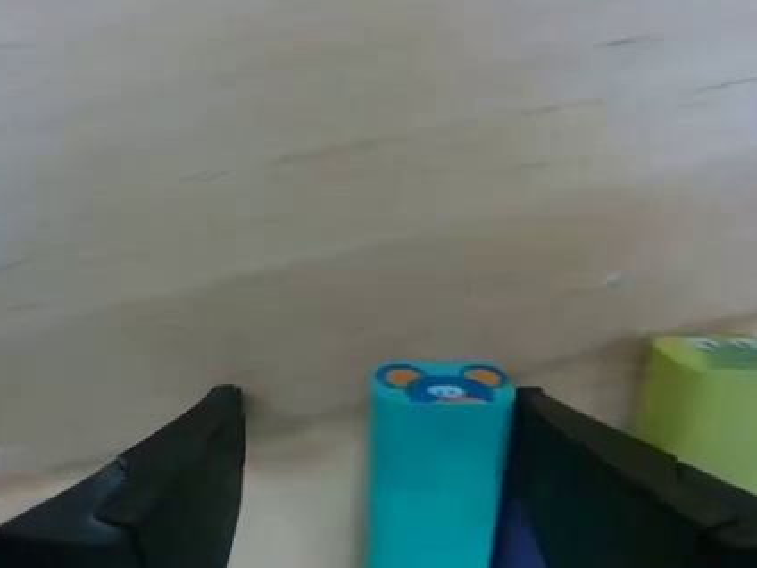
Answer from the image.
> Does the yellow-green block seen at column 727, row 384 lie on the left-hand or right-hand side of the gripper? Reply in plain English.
With respect to the fingers, the yellow-green block seen at column 727, row 384 is located on the right.
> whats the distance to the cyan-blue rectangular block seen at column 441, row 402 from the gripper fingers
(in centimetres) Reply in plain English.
The cyan-blue rectangular block seen at column 441, row 402 sits 1.4 centimetres from the gripper's fingertips.
